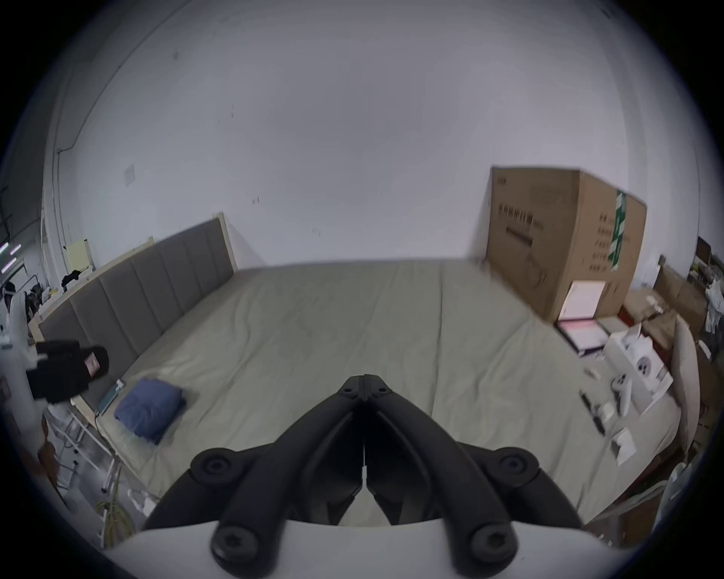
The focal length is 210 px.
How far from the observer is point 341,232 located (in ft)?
3.593

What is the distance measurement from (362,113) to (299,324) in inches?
38.45

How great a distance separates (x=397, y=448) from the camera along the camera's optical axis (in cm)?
6.4

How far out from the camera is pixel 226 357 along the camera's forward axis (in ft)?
1.744

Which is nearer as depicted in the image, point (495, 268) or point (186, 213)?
point (495, 268)

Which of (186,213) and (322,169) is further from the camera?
(186,213)

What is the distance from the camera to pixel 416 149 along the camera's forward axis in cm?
85.9

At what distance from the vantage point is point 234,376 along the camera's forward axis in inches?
18.55

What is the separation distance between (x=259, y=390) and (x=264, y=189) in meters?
1.006

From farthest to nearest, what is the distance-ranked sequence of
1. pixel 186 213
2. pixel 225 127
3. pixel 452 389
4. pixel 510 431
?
1. pixel 186 213
2. pixel 225 127
3. pixel 452 389
4. pixel 510 431

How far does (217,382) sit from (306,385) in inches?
10.00

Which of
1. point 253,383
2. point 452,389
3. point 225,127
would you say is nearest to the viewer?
point 452,389

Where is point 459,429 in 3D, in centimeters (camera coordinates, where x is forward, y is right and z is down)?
(32.3, 18.4, 26.4)

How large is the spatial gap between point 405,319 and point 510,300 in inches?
16.70

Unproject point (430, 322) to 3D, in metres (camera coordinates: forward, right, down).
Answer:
(0.625, 0.206, 0.098)

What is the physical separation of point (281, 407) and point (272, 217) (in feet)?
3.282

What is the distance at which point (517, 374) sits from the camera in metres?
0.403

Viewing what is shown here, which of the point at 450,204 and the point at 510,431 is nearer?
the point at 510,431

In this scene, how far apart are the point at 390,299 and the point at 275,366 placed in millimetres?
445

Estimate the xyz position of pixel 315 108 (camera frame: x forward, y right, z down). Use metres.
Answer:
(0.783, -0.229, -0.887)

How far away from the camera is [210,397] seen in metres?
0.402

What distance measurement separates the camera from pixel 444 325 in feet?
1.973

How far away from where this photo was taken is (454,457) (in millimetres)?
47
